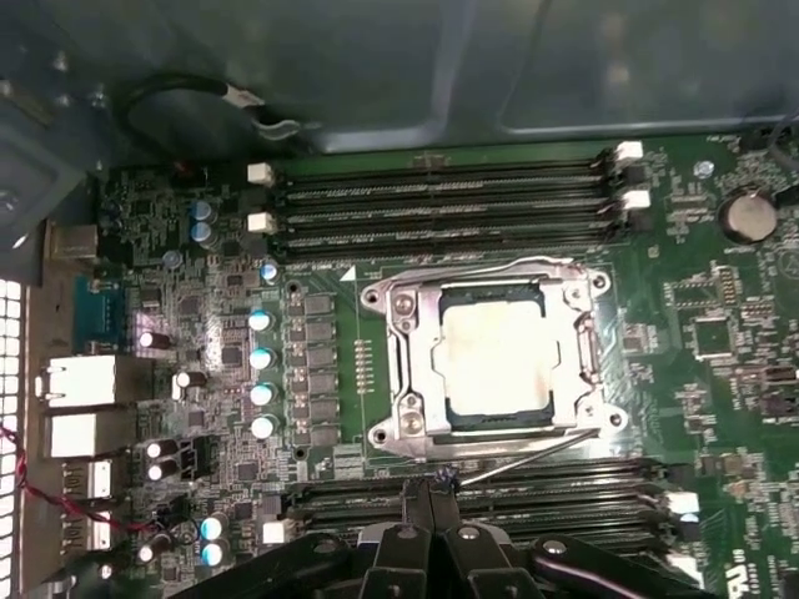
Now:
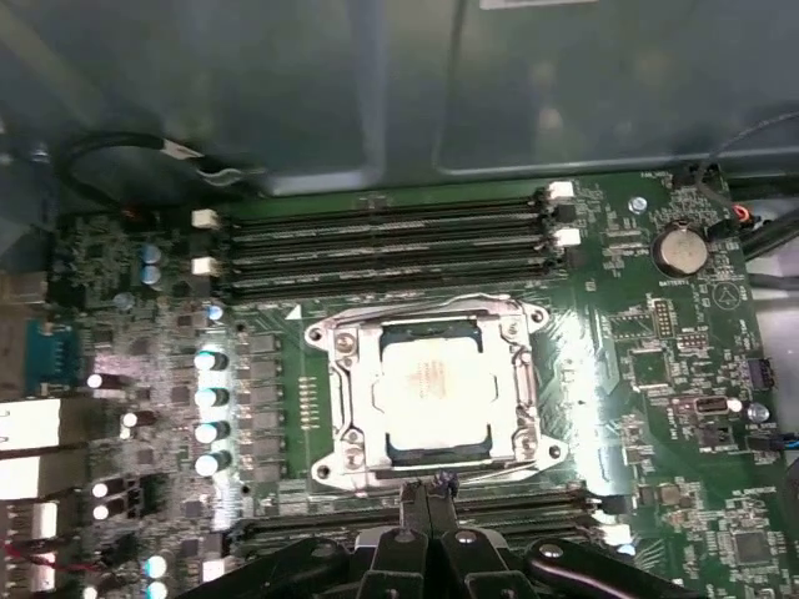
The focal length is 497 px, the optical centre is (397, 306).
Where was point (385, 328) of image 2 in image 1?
[444, 291]
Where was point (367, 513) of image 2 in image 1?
[425, 479]
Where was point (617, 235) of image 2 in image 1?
[681, 200]
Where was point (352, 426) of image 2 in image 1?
[410, 390]
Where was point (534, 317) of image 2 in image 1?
[596, 283]
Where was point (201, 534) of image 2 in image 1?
[255, 497]
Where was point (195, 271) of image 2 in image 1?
[250, 227]
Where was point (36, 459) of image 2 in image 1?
[92, 417]
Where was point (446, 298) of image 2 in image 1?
[506, 262]
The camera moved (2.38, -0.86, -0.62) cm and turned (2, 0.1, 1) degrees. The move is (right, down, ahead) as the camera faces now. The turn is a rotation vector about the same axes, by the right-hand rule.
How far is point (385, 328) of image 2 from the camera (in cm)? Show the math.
Same point in image 1: (444, 291)
Lens distortion: small
With the camera's turn undone = (444, 291) rotated by (-2, -0.1, -1) degrees = (443, 308)
Disparity in x = 443 - 385 = 58 px
Pixels from centre = 443 - 397 = 46 px
Depth = (focal length * move right - pixels from centre * move ahead) / disparity = (497 * 2.38 - 46 * (-0.62)) / 58 = (1182.86 - (-28.52)) / 58 = 1211.38 / 58 = 20.9 cm
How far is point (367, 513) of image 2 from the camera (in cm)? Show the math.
Same point in image 1: (425, 479)
Lens distortion: small
With the camera's turn undone = (425, 479) rotated by (-2, -0.1, -1) degrees = (428, 498)
Disparity in x = 428 - 367 = 61 px
Pixels from centre = 428 - 397 = 31 px
Depth = (focal length * move right - pixels from centre * move ahead) / disparity = (497 * 2.38 - 31 * (-0.62)) / 61 = (1182.86 - (-19.22)) / 61 = 1202.08 / 61 = 19.7 cm
